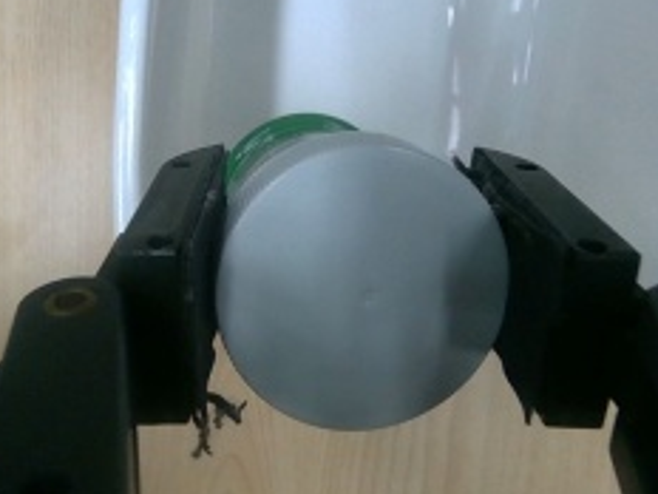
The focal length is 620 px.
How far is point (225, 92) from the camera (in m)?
0.28
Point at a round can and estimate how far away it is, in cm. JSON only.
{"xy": [364, 282], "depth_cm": 8.3}
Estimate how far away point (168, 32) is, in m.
0.27
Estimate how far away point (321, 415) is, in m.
0.09
